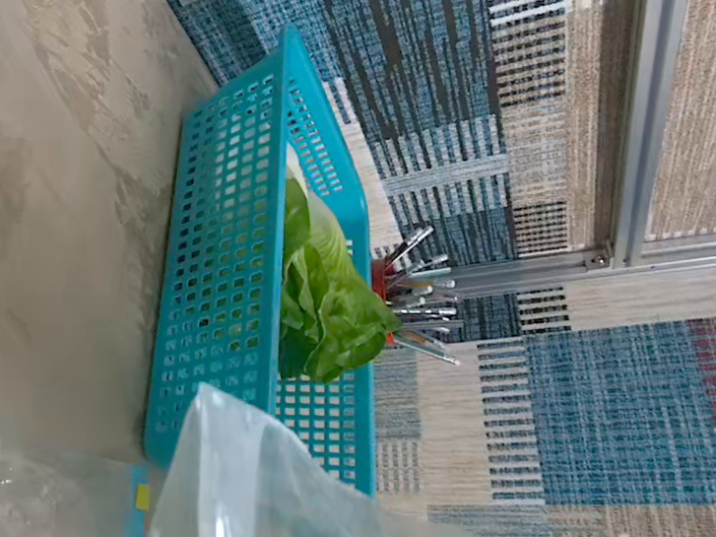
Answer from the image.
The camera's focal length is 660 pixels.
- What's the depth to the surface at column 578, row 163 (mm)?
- ~815 mm.
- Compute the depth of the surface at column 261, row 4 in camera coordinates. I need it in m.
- ~0.600 m.
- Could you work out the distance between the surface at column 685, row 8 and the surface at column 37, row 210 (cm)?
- ~51.3 cm.
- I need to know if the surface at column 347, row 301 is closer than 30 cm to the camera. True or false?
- False.
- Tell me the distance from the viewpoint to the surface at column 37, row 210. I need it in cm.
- ~33.8 cm.
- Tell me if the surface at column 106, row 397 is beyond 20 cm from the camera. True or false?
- True.
